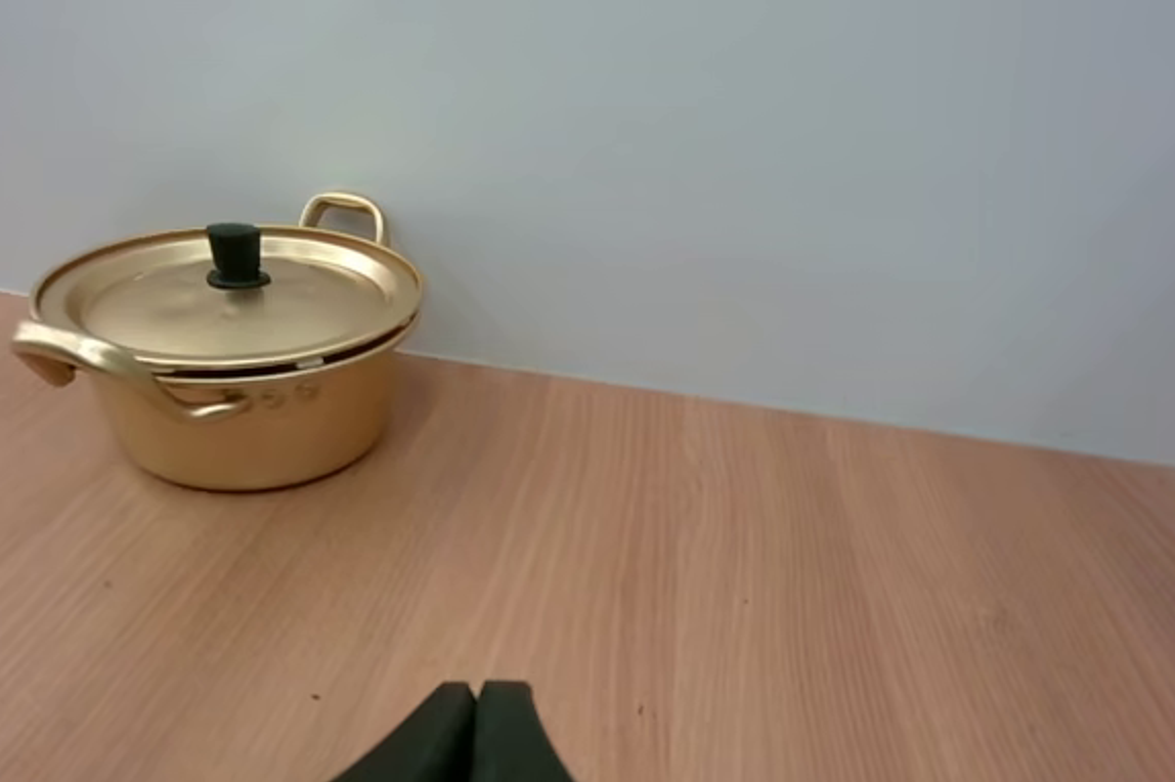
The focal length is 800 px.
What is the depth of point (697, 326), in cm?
46.2
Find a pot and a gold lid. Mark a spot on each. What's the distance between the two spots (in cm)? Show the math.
Pot: at (232, 346), depth ≈ 31.9 cm
Gold lid: at (164, 295), depth ≈ 35.3 cm
Offset across the image ≈ 5.4 cm
Depth offset = 35.3 - 31.9 = 3.4 cm
Total distance = √(offset across the image² + depth offset²) = √(5.4² + 3.4²) = 6.4 cm
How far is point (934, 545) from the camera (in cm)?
38.2
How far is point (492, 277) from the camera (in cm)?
46.2
